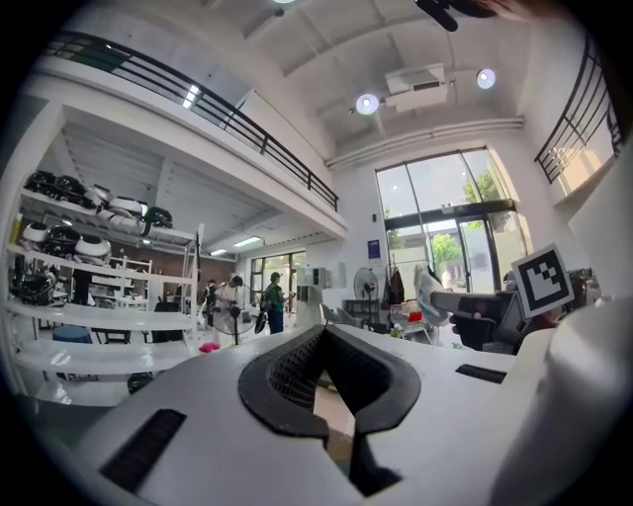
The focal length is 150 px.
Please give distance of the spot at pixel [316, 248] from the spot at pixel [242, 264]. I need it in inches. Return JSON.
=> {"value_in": 155.8}
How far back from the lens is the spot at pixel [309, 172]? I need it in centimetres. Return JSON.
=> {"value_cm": 323.4}
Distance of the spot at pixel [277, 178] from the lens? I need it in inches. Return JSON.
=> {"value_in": 80.7}
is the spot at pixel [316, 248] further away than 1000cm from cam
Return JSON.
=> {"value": false}
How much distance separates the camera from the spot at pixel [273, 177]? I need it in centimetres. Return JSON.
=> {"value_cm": 202.1}
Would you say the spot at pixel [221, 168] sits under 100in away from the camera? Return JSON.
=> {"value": true}
